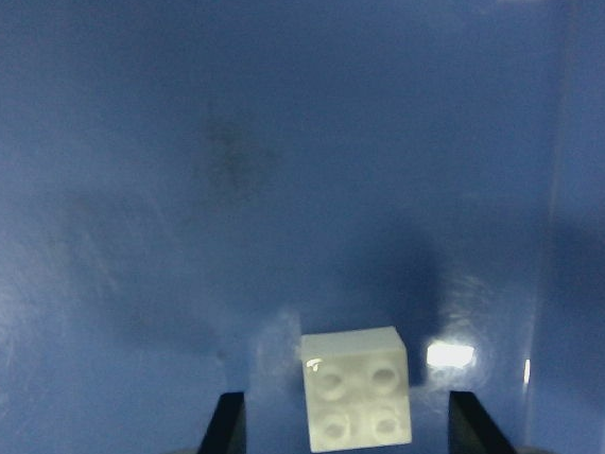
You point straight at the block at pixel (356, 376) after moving 0.1 centimetres right and 1.4 centimetres up.
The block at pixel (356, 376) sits 15.4 centimetres from the camera.
